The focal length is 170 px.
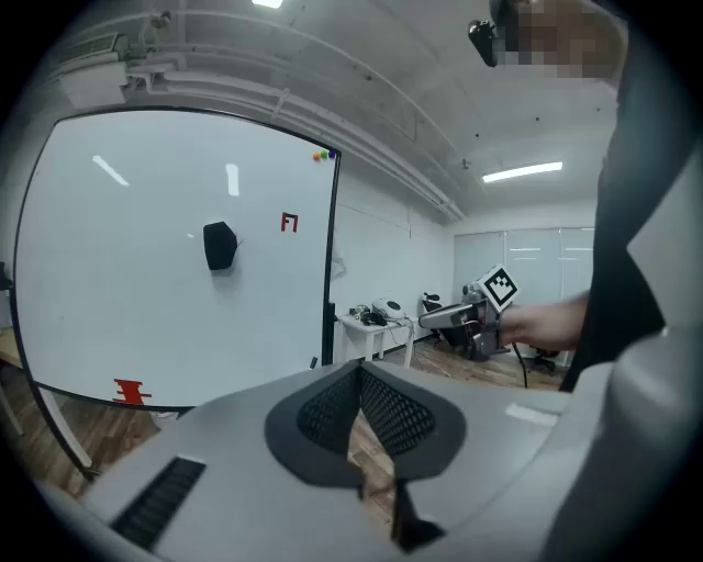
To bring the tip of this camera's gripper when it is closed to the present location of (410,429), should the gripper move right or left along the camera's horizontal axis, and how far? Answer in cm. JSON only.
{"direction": "right", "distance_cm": 1.8}

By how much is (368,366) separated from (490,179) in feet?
10.525

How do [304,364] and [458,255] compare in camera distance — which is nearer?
[304,364]

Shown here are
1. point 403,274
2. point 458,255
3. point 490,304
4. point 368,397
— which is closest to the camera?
point 368,397

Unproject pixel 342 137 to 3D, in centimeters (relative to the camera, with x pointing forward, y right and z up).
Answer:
(145.4, -12.4, 153.2)

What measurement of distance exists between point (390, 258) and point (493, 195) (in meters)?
2.807

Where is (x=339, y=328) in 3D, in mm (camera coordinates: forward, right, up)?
(2034, -173, -616)

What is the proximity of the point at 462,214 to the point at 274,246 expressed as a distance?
156.28 inches

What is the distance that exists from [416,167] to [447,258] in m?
2.163

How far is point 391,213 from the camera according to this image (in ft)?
8.559

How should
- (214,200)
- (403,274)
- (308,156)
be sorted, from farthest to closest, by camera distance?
1. (403,274)
2. (308,156)
3. (214,200)

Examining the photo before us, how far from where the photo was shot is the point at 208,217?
1.081ft

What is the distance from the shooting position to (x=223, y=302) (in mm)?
367

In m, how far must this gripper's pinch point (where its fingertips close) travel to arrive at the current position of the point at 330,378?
0.033

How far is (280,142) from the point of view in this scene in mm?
416

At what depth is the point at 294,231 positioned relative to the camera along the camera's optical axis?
47.6cm

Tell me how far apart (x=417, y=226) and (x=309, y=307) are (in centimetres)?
311.3

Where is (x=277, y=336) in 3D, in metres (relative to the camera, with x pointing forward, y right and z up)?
(0.456, -0.228, -0.169)

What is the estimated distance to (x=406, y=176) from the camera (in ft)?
6.992

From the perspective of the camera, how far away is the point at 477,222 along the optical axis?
3.047 metres

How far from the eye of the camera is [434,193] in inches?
99.73

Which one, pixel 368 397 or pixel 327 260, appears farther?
pixel 327 260

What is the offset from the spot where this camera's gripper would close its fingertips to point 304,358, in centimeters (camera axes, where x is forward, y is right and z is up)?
(40.0, -17.1, -20.8)

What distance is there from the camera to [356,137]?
4.849ft

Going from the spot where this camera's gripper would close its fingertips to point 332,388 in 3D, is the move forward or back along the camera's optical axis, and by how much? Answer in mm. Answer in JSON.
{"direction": "back", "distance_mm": 33}

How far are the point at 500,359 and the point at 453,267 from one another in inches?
84.86

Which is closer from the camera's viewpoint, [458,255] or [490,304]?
[490,304]
